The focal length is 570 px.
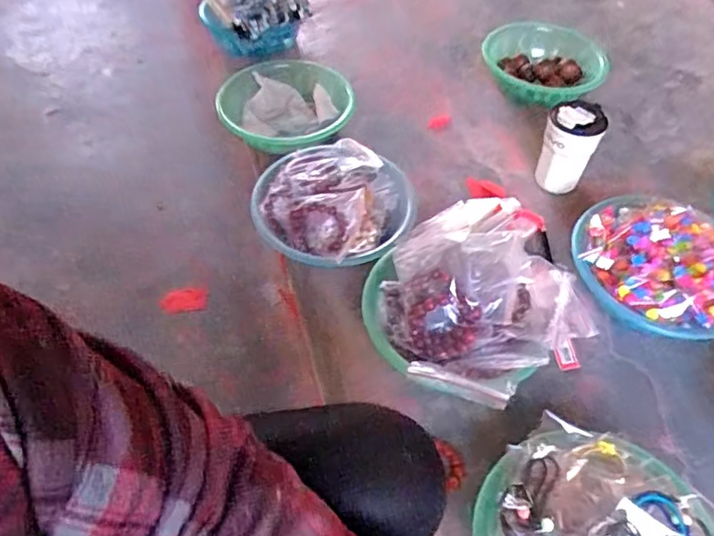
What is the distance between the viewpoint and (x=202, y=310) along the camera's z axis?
1.066 meters

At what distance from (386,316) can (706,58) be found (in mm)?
1030

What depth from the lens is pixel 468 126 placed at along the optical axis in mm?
1066

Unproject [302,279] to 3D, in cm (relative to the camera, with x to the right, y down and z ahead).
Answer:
(-7.9, 1.7, 82.3)

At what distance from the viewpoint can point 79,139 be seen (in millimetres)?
1347

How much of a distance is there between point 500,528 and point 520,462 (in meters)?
0.068

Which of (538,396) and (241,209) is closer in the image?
(538,396)

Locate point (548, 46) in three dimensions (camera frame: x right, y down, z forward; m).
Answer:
(0.397, -0.457, 1.175)

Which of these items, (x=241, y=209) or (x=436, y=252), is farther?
(x=241, y=209)

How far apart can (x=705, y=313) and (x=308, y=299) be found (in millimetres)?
527

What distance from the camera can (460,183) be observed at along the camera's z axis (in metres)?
1.000

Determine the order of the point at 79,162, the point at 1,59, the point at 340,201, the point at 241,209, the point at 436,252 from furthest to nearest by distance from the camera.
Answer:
the point at 1,59 → the point at 79,162 → the point at 241,209 → the point at 340,201 → the point at 436,252

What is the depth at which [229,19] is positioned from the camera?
46.72 inches

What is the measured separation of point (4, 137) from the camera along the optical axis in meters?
1.422

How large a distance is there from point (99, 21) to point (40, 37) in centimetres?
21.4

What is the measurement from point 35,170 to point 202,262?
1.708ft

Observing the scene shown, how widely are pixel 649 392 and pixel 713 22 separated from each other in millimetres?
1048

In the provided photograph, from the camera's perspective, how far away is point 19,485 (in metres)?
0.216

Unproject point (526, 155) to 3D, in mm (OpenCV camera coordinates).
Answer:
(301, -199, 1007)

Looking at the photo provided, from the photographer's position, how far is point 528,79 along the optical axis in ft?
3.731

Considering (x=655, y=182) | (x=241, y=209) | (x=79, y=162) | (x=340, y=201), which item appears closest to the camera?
(x=340, y=201)

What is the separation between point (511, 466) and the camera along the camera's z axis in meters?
0.597

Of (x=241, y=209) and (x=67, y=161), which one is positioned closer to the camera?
(x=241, y=209)
